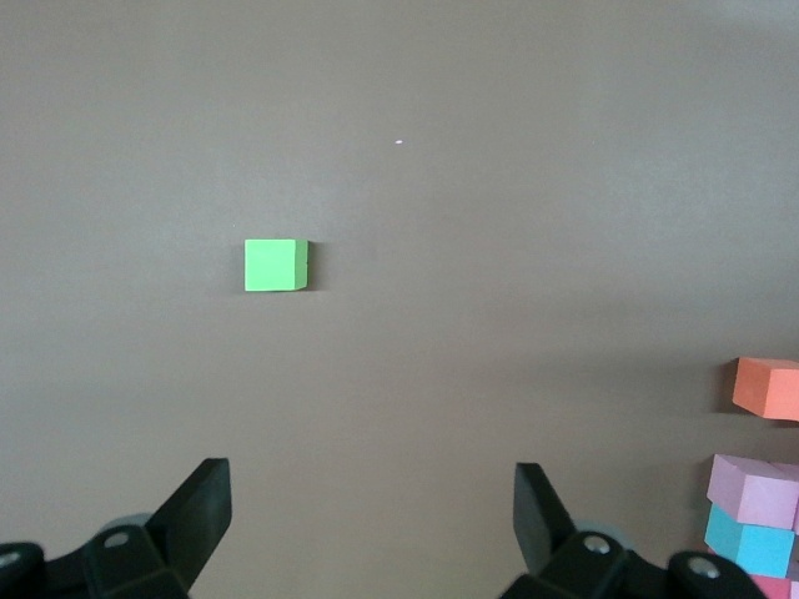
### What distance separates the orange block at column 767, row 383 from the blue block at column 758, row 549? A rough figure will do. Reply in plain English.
My estimate is 0.20 m.

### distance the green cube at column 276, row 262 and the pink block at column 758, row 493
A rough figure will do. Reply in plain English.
About 0.62 m apart.

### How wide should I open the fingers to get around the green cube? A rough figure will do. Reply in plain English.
Looks like 0.07 m.

